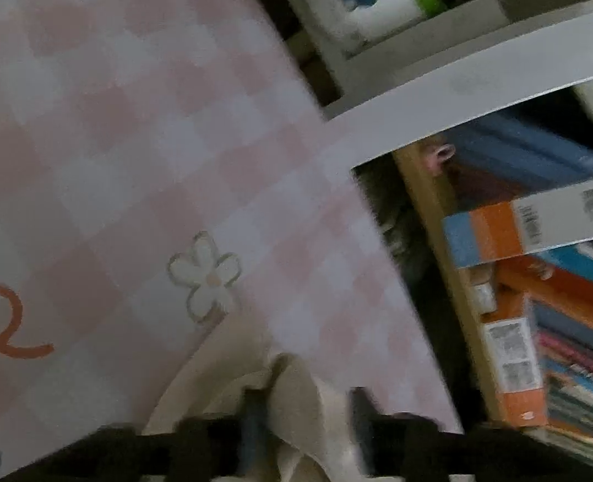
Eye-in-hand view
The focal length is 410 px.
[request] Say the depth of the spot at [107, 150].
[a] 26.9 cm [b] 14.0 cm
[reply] b
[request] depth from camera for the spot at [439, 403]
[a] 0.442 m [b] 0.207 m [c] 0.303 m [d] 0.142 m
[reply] c
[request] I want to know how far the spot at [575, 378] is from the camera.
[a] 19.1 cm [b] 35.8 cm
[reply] b
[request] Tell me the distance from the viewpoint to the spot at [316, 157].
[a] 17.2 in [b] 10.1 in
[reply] b
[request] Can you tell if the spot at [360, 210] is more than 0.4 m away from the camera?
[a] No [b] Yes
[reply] a
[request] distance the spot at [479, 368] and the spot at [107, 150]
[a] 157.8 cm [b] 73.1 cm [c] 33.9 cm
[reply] c
